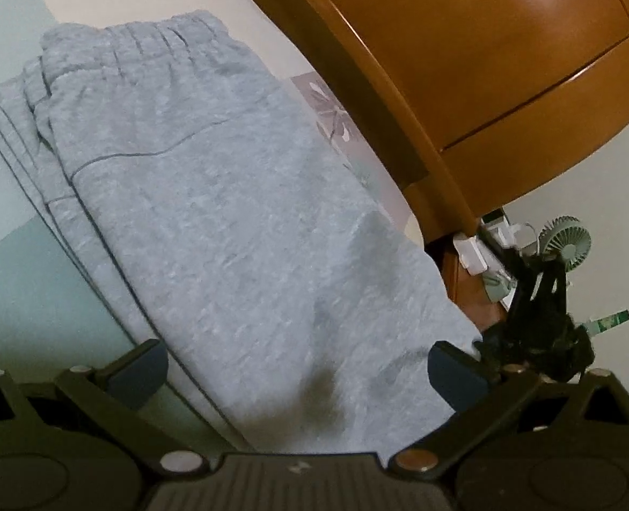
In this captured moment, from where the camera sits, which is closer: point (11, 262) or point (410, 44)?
point (11, 262)

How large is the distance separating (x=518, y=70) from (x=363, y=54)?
0.665ft

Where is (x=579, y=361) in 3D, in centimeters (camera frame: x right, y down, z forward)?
(22.1, 8.8, 27.3)

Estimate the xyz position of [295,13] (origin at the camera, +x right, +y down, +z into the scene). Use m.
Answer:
(-0.022, -0.314, 0.453)

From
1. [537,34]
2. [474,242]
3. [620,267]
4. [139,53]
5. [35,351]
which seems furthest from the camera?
[620,267]

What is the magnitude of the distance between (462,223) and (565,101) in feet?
0.748

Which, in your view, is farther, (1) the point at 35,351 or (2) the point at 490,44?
(2) the point at 490,44

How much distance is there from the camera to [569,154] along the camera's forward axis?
452 mm

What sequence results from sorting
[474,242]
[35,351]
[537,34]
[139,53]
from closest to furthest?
[35,351] < [139,53] < [537,34] < [474,242]

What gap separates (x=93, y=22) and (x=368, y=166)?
0.339 m

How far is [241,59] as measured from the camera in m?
0.264

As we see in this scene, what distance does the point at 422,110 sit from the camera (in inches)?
19.03

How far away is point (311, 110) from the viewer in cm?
41.2

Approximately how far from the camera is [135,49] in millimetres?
192

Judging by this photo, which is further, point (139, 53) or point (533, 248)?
point (533, 248)

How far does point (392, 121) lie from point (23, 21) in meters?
0.429

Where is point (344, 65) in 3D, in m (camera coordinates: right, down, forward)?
(0.040, -0.243, 0.472)

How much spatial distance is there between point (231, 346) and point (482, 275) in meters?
0.500

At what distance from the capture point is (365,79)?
18.64 inches

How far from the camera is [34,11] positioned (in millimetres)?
180

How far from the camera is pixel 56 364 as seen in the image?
0.461 ft

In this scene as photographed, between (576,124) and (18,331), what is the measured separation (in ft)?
1.966

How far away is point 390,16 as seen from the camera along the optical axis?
17.05 inches
